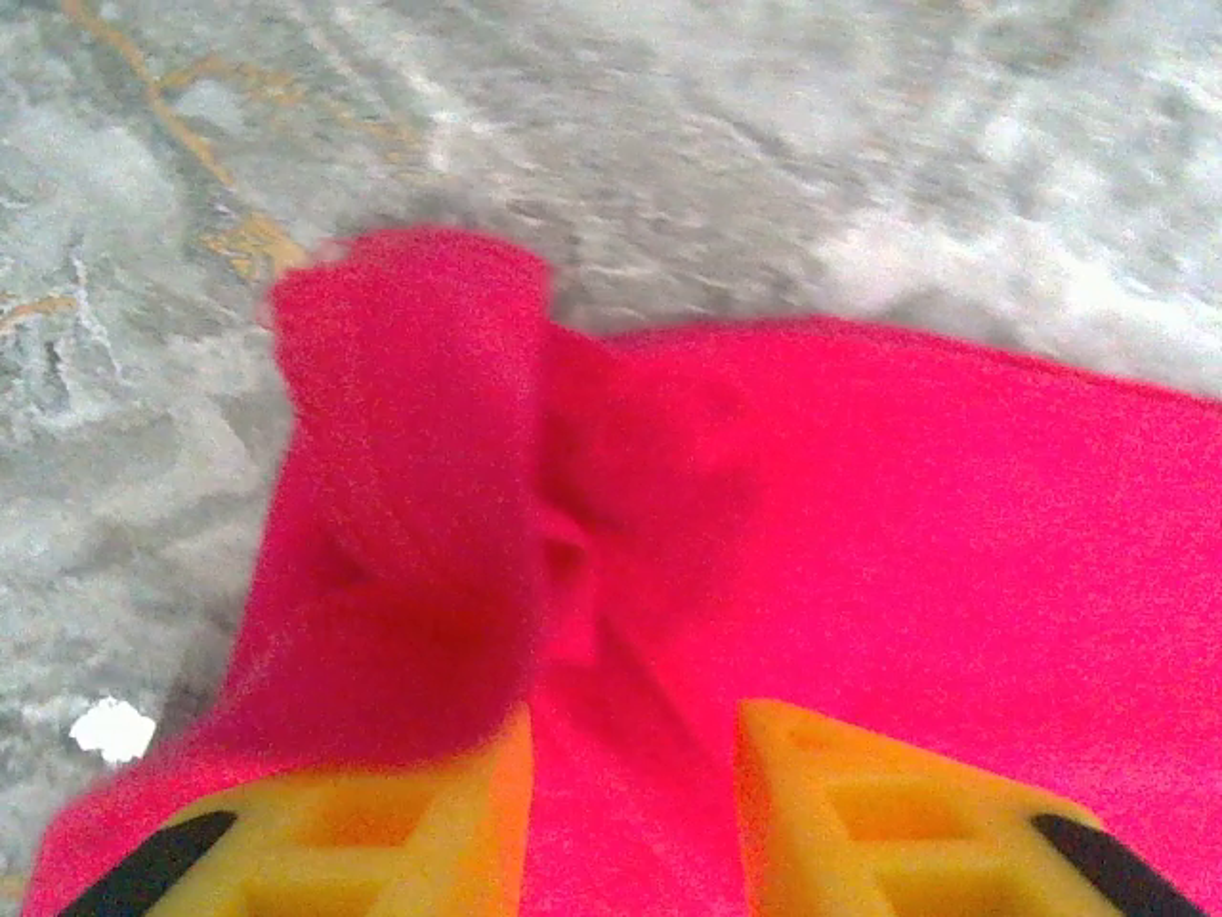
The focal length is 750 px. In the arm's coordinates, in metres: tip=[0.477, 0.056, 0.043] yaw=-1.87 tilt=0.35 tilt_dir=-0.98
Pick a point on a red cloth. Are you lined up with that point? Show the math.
Red cloth: pixel (944, 545)
Where the gripper would land: (606, 683)
Error right in the picture ≈ 0.052 m
Error up in the picture ≈ 0.018 m
Picture right, in the arm's axes = (cos(yaw), sin(yaw)) = (cos(-1.87), sin(-1.87)) = (-0.295, -0.956)
Picture up, in the arm's axes = (-sin(yaw), cos(yaw)) = (0.956, -0.295)
Move = error right × picture right + error up × picture up = 0.052 × (-0.295, -0.956) + 0.018 × (0.956, -0.295) = (0.002, -0.055) m
Goal = tip + move = (0.477, 0.056) + (0.002, -0.055) = (0.479, 0.001) m
Length of the move = √(0.002² + (-0.055)²) = 0.055 m
Lined up (within 0.02 m)? 0.055 ≥ 0.02, so no
